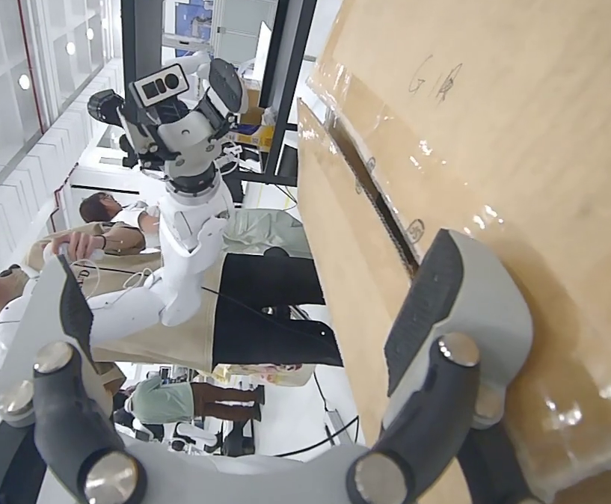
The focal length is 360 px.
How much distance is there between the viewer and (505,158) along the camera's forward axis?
0.103 meters

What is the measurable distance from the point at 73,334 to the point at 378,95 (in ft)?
0.517

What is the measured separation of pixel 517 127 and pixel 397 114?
6.3cm

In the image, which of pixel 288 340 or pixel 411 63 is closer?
pixel 411 63

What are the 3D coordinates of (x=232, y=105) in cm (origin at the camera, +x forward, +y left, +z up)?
(35.7, 7.6, 14.3)

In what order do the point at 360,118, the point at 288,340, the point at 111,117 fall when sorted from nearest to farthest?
the point at 360,118 → the point at 288,340 → the point at 111,117

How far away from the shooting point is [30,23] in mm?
4465

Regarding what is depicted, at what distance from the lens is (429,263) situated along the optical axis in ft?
0.326

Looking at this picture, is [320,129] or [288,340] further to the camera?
[288,340]

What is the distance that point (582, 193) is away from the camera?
8.3cm

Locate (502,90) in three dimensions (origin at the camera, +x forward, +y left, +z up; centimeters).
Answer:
(10.7, -5.7, 4.6)

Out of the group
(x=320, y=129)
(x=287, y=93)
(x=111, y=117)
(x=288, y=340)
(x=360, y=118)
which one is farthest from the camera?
(x=111, y=117)

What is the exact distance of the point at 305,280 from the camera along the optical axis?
1.112m

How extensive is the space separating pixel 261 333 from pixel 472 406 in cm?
96.4

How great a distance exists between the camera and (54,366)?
72 millimetres

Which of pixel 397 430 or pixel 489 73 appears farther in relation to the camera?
pixel 489 73

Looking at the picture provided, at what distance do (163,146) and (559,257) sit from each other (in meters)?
0.373

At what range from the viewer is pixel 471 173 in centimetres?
11.5

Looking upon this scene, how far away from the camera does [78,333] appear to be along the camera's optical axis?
0.087m

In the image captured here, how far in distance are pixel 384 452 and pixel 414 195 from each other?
0.094 metres

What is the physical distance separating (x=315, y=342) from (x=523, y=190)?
1.007 meters

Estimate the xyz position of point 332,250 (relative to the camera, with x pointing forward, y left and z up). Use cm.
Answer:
(21.4, -1.4, -0.3)

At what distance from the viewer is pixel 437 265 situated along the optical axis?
0.096 metres
